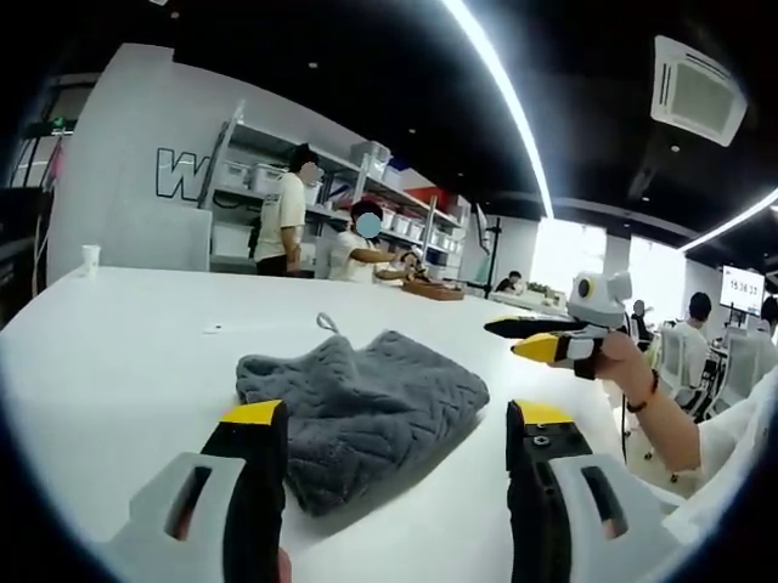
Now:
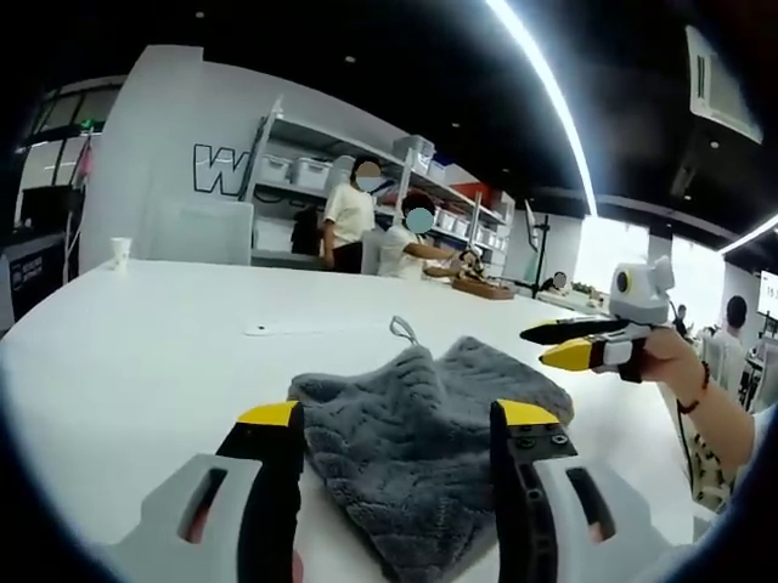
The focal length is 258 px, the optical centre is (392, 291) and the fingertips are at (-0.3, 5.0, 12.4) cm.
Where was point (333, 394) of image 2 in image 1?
[268, 371]
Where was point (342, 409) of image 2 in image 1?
[272, 380]
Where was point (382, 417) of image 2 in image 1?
[304, 388]
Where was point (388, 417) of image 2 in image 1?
[309, 388]
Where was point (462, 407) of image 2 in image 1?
[370, 382]
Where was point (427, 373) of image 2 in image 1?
[340, 355]
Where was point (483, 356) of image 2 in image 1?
[400, 346]
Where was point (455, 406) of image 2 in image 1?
[364, 381]
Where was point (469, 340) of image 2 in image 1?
[391, 334]
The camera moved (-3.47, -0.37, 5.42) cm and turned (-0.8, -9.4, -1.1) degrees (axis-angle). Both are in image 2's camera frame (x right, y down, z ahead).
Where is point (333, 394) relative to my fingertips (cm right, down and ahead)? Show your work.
Same point in image 1: (268, 371)
Lens distortion: too large to triangulate
Depth ~ 15.9 cm
Right of the camera ~ -4.0 cm
Down from the camera ~ 6.9 cm
Offset = (right, down, depth) - fingertips = (-4.0, 6.9, 15.9) - (-0.3, 5.0, 12.4) = (-3.7, 1.9, 3.5) cm
Between the fingers? no
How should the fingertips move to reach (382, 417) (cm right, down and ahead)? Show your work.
Same point in image 1: (304, 388)
Lens distortion: small
Corrected for the turn = (304, 388) rotated by (0.8, 9.4, 1.1) degrees = (348, 379)
Disparity in y = 379 - 417 = -38 px
Pixels from centre = 379 - 291 = 88 px
Depth = (focal length * move down - pixels from centre * move ahead) / disparity = (258 * (-0.37) - 88 * 5.42) / (-38) = (-95.46 - 476.96) / (-38) = -572.42 / (-38) = 15.1 cm
Right of the camera ~ -0.7 cm
Down from the camera ~ 8.1 cm
Offset = (right, down, depth) - fingertips = (-0.7, 8.1, 15.1) - (-0.3, 5.0, 12.4) = (-0.4, 3.1, 2.7) cm
Between the fingers? no
